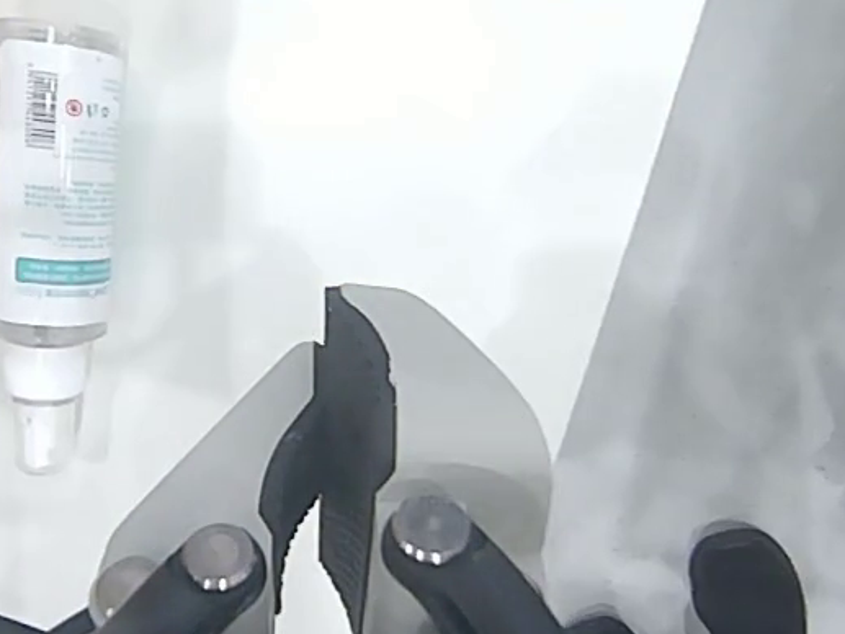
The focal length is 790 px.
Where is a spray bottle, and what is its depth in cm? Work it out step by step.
Location: (56, 187)
Edge pixels: (55, 471), (58, 25)
Size in pixels = sqrt((58 - 55)^2 + (471 - 25)^2) = 446 px
Real size ≈ 14.1 cm
Depth = focal length * real size / size in pixels = 790 * 14.1 / 446 = 25.0 cm
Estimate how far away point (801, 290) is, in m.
0.813
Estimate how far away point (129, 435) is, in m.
0.287
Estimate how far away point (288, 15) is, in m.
0.242
